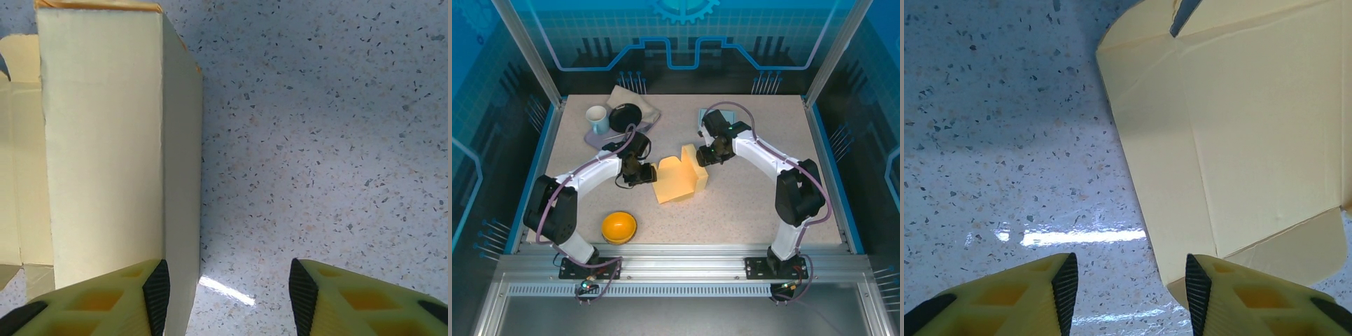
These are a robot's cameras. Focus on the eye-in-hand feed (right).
> Please report the distance between the lens and the box at (1241, 133).
[1] 16.0 centimeters
[2] 32.8 centimeters
1
> How far above or below the gripper's pointing line is the box at (1241, 133) in the wrist camera image? (in centimetres)
1.8 centimeters up
> Could you work out how far sideways the hand needs to shift to line up with the box at (1241, 133)?
[1] 6.4 centimeters left
[2] 6.4 centimeters right
2
